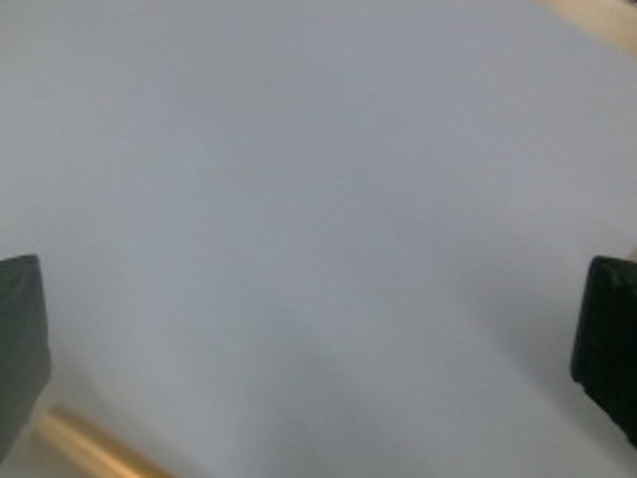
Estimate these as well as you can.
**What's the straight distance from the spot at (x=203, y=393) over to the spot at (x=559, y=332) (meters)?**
0.134

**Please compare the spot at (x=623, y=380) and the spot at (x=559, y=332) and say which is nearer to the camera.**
spot at (x=623, y=380)

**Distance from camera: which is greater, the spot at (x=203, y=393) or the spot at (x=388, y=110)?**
spot at (x=388, y=110)

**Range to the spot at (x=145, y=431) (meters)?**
0.176

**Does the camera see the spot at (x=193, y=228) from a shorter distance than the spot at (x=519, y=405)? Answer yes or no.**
No

